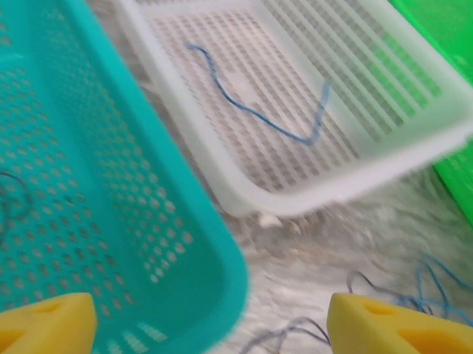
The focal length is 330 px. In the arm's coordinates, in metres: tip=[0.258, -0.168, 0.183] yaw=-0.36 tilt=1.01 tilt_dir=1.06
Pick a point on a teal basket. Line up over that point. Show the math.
Teal basket: pixel (101, 195)
Going straight down, the gripper lands at: (176, 339)
Gap right in the picture ≈ -0.055 m
Gap up in the picture ≈ 0.118 m
Picture right, in the arm's axes = (cos(yaw), sin(yaw)) = (cos(-0.36), sin(-0.36)) = (0.936, -0.352)
Picture up, in the arm's axes = (-sin(yaw), cos(yaw)) = (0.352, 0.936)
Move = gap right × picture right + gap up × picture up = -0.055 × (0.936, -0.352) + 0.118 × (0.352, 0.936) = (-0.010, 0.130) m
New position = tip + move = (0.258, -0.168) + (-0.010, 0.130) = (0.248, -0.038) m
Distance to move = √((-0.010)² + 0.130²) = 0.130 m
Lined up before moving (within 0.02 m)? 0.130 ≥ 0.02, so no
